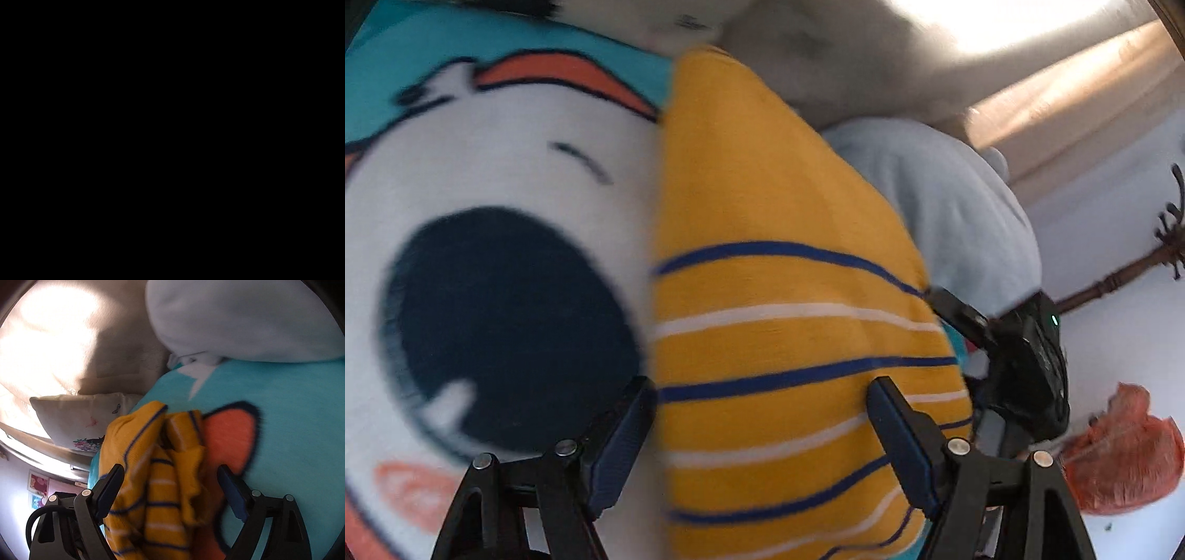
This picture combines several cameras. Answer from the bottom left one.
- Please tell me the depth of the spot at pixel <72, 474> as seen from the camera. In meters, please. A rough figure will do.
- 1.16 meters
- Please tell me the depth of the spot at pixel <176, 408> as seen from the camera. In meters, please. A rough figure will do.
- 0.19 meters
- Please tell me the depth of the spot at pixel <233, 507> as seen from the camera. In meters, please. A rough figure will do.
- 0.07 meters
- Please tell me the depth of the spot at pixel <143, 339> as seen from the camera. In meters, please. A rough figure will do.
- 0.25 meters
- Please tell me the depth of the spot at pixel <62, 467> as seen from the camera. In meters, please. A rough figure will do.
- 1.10 meters
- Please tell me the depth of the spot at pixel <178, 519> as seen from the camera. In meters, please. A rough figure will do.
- 0.09 meters
